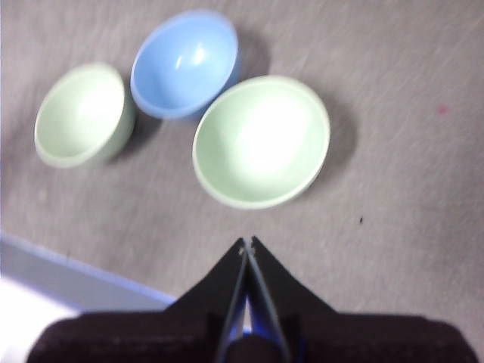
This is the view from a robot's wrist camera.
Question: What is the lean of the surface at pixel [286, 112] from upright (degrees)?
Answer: 32 deg.

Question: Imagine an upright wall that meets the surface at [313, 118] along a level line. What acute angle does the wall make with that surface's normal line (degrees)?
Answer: 64 deg.

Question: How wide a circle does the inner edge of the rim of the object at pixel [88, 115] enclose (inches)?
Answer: 5 inches.

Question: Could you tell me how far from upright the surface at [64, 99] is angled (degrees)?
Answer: 29 deg.

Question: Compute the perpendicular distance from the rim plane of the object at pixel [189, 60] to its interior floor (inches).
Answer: 2 inches.

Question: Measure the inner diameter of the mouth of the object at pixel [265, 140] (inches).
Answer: 5 inches.

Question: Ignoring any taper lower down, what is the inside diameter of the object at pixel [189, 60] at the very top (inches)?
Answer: 5 inches.

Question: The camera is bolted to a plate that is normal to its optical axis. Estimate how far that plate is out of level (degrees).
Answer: 27 deg.

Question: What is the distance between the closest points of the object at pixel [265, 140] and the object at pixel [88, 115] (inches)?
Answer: 4 inches.

